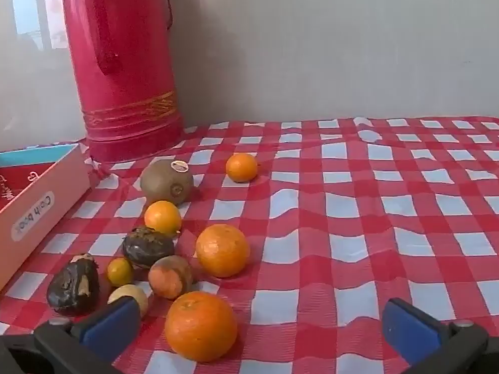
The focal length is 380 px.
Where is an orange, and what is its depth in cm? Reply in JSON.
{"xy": [201, 328], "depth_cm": 19.9}
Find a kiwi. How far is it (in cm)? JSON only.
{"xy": [167, 178], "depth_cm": 36.4}
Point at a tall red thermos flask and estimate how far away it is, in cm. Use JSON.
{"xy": [117, 8], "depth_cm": 40.3}
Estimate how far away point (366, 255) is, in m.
0.284
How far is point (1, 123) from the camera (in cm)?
67.4
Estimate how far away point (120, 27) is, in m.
0.418
